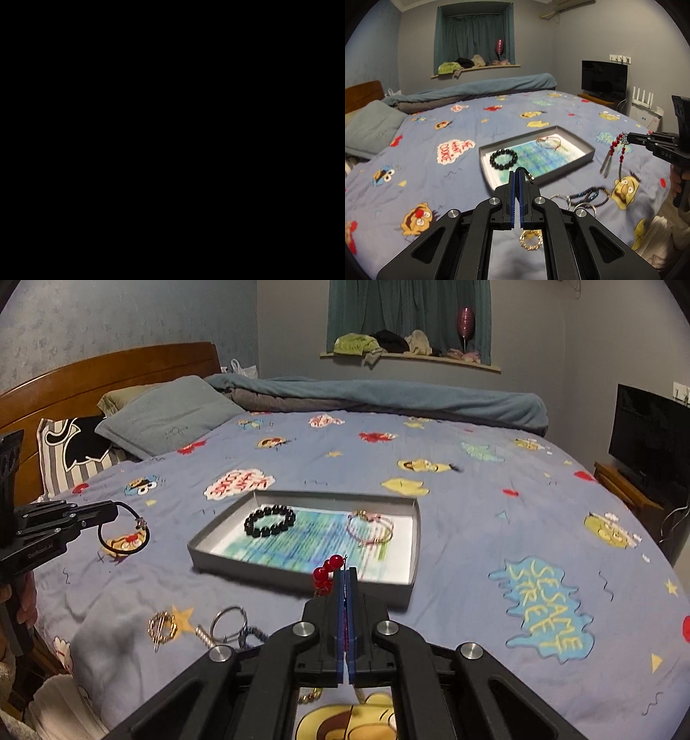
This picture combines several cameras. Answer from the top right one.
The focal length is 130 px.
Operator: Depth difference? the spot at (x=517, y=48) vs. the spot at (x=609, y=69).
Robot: Roughly 90.3 centimeters.
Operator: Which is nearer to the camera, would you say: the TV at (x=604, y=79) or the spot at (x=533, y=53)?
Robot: The TV at (x=604, y=79), by the look of it.
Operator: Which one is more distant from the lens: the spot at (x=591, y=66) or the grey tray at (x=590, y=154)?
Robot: The spot at (x=591, y=66) is more distant.
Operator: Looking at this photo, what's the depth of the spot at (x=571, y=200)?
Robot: 24.4 centimeters from the camera.
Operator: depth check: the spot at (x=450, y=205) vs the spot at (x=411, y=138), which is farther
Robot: The more distant is the spot at (x=411, y=138).
